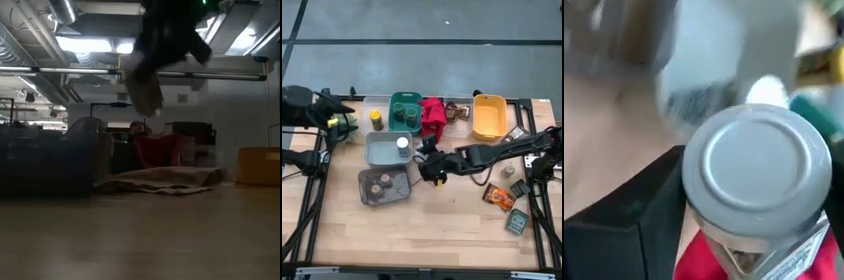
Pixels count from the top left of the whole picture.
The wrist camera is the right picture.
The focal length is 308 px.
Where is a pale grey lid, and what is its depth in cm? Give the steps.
Position in the image: (756, 165)
Endpoints: (682, 171), (831, 171)
Apparent size = 831 - 682 = 149 px
Actual size ~ 4.3 cm
Depth = focal length * actual size / apparent size = 308 * 4.3 / 149 = 8.9 cm
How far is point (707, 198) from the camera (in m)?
0.086
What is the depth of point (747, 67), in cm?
36.6
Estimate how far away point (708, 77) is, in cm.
34.5
